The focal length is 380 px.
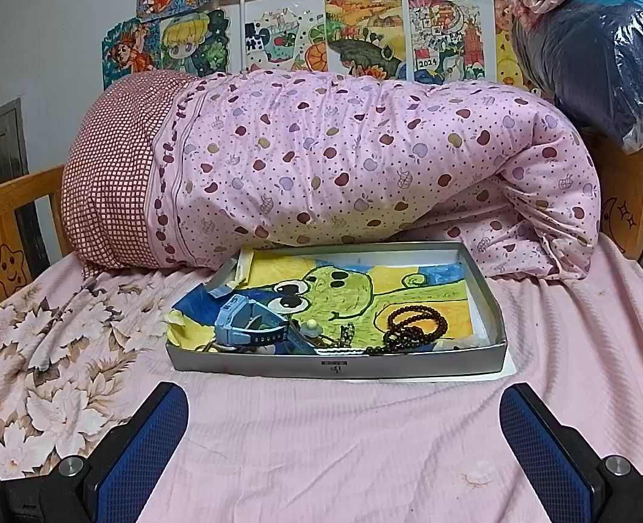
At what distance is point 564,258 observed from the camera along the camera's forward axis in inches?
17.26

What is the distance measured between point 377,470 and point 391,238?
0.382m

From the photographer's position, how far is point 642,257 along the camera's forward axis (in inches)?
16.22

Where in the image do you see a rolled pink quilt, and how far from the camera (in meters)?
(338,164), 0.495 meters

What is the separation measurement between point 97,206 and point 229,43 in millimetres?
818

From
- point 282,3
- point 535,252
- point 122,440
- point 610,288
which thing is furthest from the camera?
point 282,3

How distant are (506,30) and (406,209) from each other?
1.066 metres

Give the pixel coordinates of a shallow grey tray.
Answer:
[335, 364]

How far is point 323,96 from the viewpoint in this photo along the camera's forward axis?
578mm

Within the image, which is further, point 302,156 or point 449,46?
point 449,46

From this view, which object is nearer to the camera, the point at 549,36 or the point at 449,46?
the point at 549,36

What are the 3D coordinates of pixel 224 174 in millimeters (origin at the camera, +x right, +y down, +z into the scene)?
(-139, -125, 518)

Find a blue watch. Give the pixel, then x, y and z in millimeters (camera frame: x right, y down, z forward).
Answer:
[252, 327], at (-70, 66, 371)

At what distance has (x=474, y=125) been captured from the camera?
1.445ft

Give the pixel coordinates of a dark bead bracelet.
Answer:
(414, 327)

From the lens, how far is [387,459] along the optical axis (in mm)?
250

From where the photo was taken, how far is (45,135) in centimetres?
115.1

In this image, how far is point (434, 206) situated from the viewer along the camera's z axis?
55.7 cm

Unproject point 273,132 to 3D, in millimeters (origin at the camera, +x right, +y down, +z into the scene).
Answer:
(-75, -199, 552)

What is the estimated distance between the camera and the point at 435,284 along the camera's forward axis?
1.606 ft

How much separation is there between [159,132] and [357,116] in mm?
329
